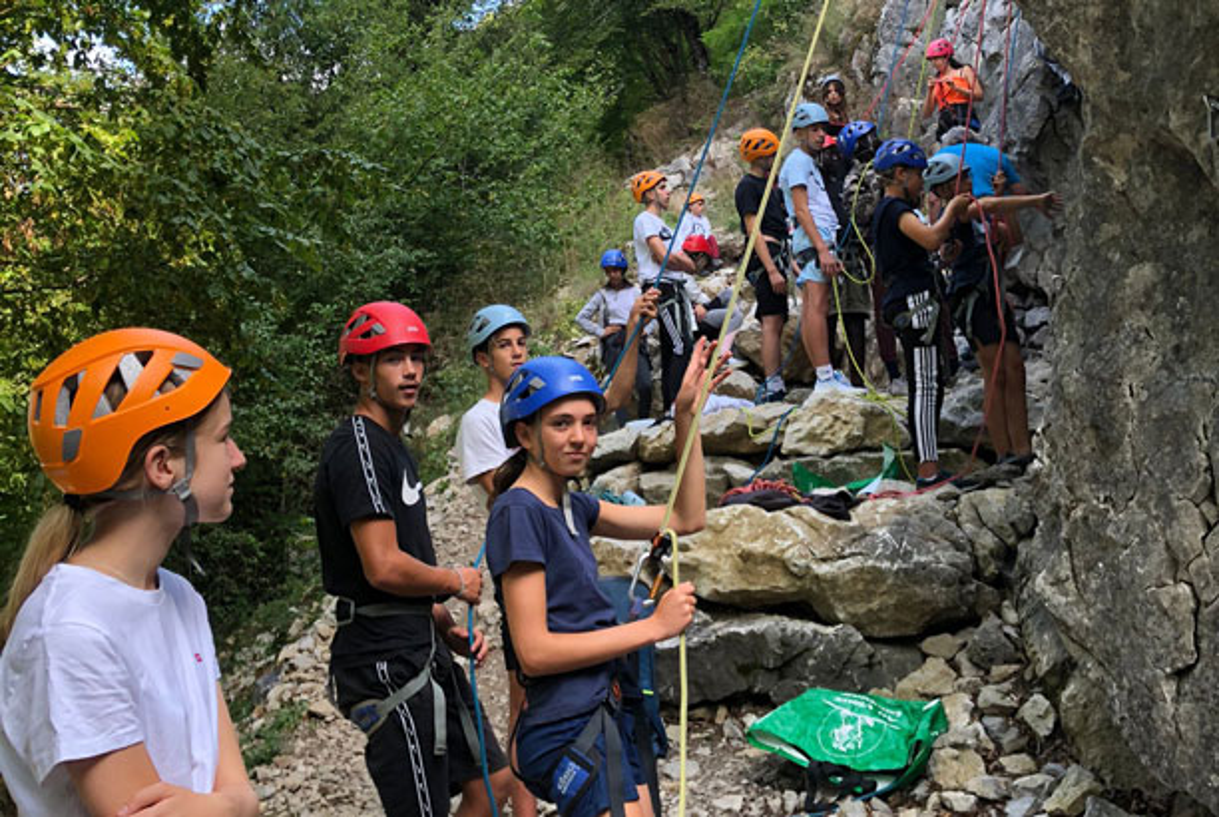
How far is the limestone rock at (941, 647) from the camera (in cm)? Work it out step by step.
Edge pixels: (922, 641), (960, 650)
True size: about 19.5 cm
Size in pixels = sqrt((960 - 922)^2 + (650 - 641)^2) = 39 px
Focal length: about 1110 px
Depth = focal length * true size / size in pixels = 1110 * 19.5 / 39 = 555.0 cm
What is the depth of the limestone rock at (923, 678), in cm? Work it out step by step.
Edge pixels: (896, 683), (957, 679)
True size: about 29.4 cm
Size in pixels = sqrt((957 - 896)^2 + (683 - 679)^2) = 61 px
Depth = focal length * true size / size in pixels = 1110 * 29.4 / 61 = 535.0 cm
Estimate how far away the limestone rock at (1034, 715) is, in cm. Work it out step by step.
Edge pixels: (1023, 702), (1053, 731)
True size: about 18.1 cm
Size in pixels = sqrt((1053 - 1023)^2 + (731 - 702)^2) = 42 px
Depth = focal length * true size / size in pixels = 1110 * 18.1 / 42 = 478.4 cm
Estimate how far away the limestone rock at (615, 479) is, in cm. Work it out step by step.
Edge pixels: (591, 482), (639, 476)
True size: about 35.3 cm
Size in pixels = sqrt((639 - 591)^2 + (482 - 476)^2) = 48 px
Depth = focal length * true size / size in pixels = 1110 * 35.3 / 48 = 816.3 cm
